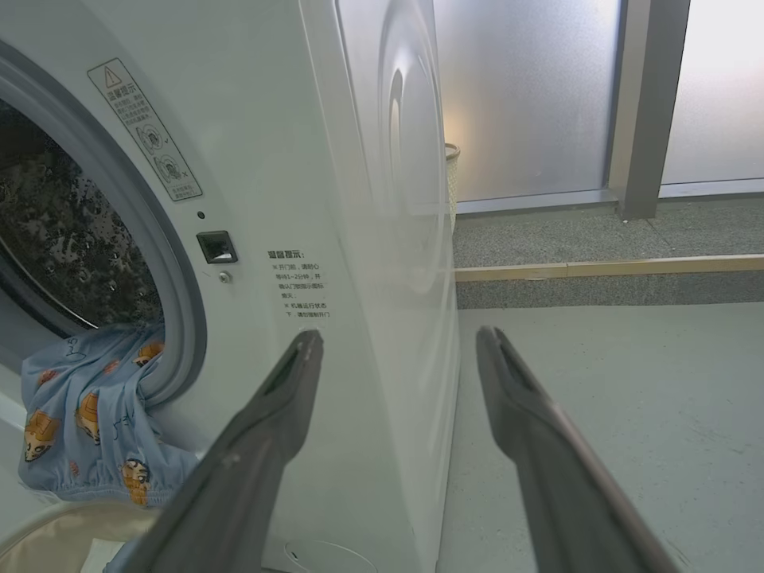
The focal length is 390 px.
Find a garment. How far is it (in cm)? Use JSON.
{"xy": [95, 452], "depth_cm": 36.4}
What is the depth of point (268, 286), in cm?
24.1
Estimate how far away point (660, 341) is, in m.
0.814
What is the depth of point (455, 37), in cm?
98.7
